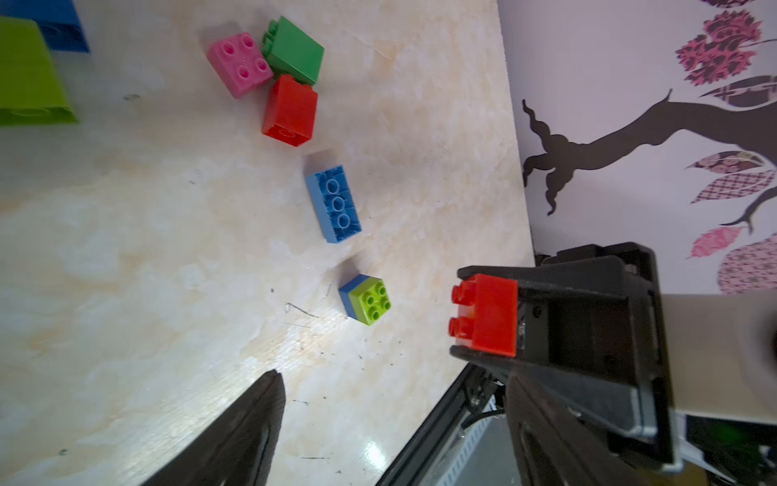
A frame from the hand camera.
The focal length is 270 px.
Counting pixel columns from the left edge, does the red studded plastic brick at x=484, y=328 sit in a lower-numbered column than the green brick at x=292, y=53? no
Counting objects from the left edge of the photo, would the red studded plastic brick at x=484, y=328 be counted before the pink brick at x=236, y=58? no
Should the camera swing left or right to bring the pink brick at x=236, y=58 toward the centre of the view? left
